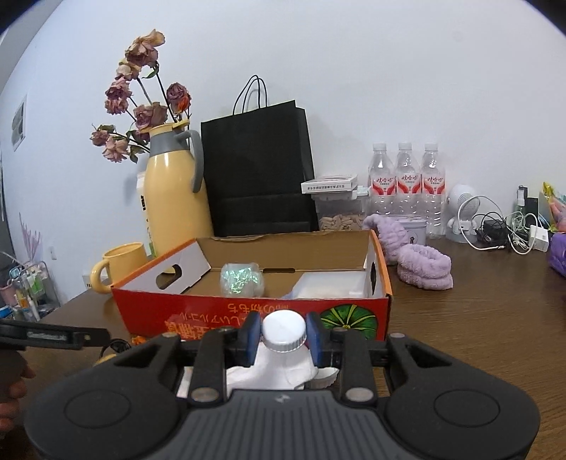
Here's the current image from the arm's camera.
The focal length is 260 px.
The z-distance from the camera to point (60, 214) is 1020 mm.
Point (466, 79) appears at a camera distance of 428 mm.
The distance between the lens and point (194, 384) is 60 mm.
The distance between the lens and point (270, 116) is 512 mm.
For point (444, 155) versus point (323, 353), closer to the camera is point (323, 353).
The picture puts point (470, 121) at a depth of 468 mm.
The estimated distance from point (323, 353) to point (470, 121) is 694 mm.
